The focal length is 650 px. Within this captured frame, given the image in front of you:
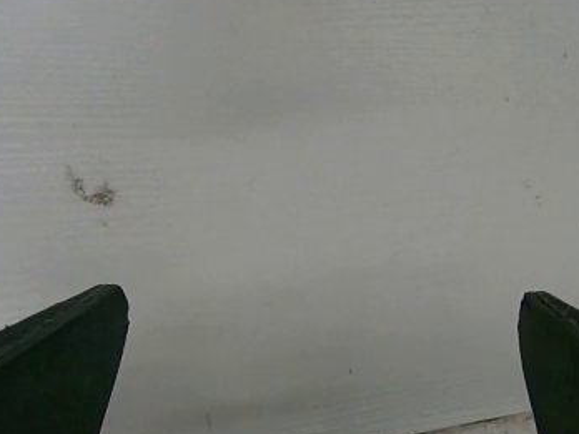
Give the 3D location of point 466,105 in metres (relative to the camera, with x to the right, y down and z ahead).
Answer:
(0.086, -0.054, 0.311)

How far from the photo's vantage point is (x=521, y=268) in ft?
1.092

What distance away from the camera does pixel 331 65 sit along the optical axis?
0.293 meters

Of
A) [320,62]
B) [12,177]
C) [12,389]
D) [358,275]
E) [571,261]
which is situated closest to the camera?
[12,389]

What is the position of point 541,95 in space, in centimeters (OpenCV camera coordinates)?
(12.8, -6.1, 32.0)

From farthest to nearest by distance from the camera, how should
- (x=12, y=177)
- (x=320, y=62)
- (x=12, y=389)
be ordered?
(x=320, y=62), (x=12, y=177), (x=12, y=389)

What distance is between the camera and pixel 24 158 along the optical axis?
0.272 metres

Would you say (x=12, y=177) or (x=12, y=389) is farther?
(x=12, y=177)

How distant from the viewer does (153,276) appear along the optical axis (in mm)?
291

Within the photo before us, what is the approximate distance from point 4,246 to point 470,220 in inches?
8.38

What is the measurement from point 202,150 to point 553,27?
184 millimetres

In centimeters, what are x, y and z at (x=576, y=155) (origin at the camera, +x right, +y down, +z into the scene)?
(15.1, -3.2, 33.0)

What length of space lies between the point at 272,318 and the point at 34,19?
161 mm

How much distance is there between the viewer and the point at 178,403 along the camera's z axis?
0.303m

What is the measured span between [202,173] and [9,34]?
0.092 m

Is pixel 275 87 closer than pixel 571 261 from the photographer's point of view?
Yes

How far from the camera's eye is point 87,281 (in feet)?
0.936

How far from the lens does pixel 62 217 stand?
0.914 feet

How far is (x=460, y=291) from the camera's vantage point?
32.7 cm

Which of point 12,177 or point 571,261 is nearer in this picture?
point 12,177

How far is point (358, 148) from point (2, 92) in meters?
0.151

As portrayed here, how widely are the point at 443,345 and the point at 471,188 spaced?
0.082m

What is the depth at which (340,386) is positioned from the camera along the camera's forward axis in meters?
0.320
